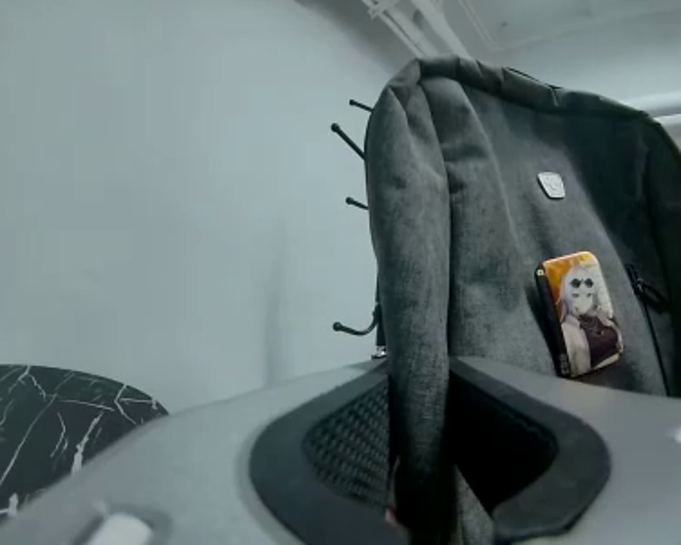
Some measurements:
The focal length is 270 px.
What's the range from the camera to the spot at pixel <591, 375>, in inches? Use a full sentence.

Seen from the camera, the spot at pixel <591, 375> lies at a depth of 4.3 in.

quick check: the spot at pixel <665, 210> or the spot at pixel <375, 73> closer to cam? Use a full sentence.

Measured from the camera, the closer of the spot at pixel <665, 210> and the spot at pixel <375, 73> is the spot at pixel <665, 210>.

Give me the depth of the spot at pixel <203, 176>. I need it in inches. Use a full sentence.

The camera sees the spot at pixel <203, 176> at a depth of 40.0 in.

